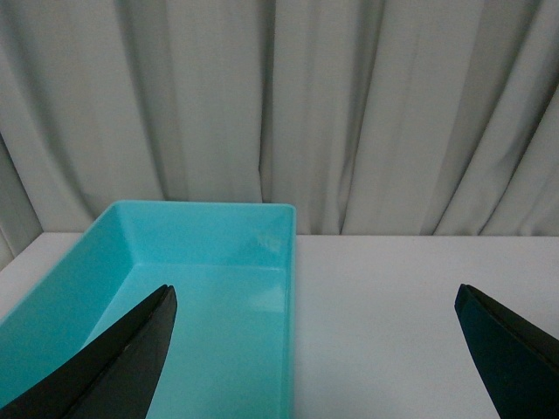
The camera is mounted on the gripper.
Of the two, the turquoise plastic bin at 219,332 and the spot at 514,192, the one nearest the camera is the turquoise plastic bin at 219,332.
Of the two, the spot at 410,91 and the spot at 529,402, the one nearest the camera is the spot at 529,402.
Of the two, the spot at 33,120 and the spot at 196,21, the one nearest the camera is the spot at 196,21.
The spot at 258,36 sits 394 mm from the camera.
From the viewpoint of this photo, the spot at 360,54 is 427 mm away.
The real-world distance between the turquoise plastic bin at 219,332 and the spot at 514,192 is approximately 472 mm.
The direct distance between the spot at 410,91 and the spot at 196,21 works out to 266 mm.
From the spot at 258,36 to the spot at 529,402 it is 409 mm.
